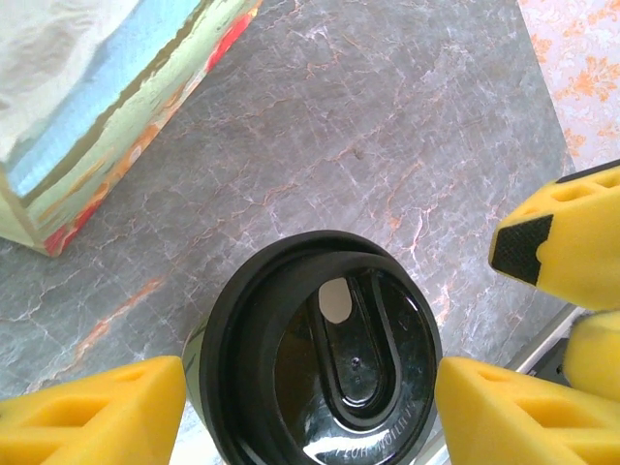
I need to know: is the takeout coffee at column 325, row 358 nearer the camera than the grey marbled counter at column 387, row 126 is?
Yep.
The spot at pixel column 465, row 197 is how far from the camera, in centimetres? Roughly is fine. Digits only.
37
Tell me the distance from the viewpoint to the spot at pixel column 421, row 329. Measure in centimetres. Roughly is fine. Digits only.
13
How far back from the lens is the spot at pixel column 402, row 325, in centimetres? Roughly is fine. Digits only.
13
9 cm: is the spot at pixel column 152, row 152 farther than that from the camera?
Yep.
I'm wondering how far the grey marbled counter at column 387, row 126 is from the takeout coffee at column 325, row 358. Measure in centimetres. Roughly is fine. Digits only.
26
